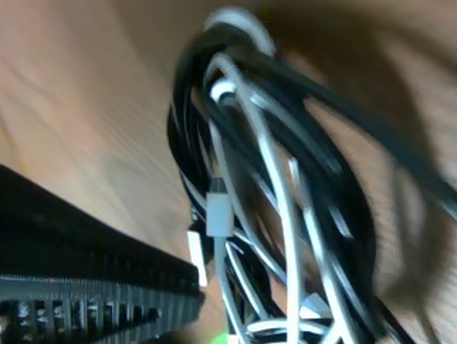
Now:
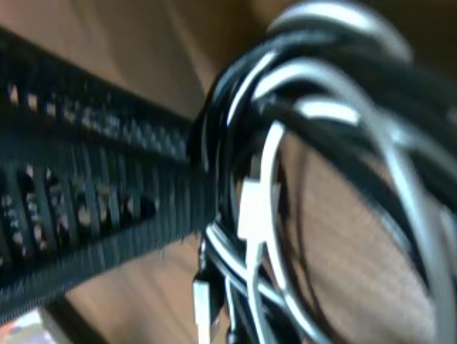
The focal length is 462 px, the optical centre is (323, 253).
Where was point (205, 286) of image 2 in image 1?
[196, 234]
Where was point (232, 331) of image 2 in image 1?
[220, 271]
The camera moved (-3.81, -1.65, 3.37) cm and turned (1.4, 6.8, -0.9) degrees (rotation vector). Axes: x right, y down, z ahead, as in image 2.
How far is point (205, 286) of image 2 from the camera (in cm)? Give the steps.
In image 1: (196, 234)
Lens distortion: small
With the camera's turn undone = (196, 234) rotated by (-1.4, -6.8, 0.9) degrees = (135, 242)
Shift in x = 135 - 205 = -70 px
Pixels from centre = 135 - 323 = -188 px
Depth = (focal length · move right - pixels from centre · move ahead) / shift = (462 · (-3.81) - (-188) · 3.37) / (-70) = (-1760.22 - (-633.56)) / (-70) = -1126.66 / (-70) = 16.1 cm
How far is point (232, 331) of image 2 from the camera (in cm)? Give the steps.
In image 1: (220, 271)
Lens distortion: small
With the camera's turn undone = (220, 271) rotated by (-1.4, -6.8, 0.9) degrees = (160, 281)
Shift in x = 160 - 232 = -72 px
Pixels from centre = 160 - 323 = -163 px
Depth = (focal length · move right - pixels from centre · move ahead) / shift = (462 · (-3.81) - (-163) · 3.37) / (-72) = (-1760.22 - (-549.31)) / (-72) = -1210.91 / (-72) = 16.8 cm
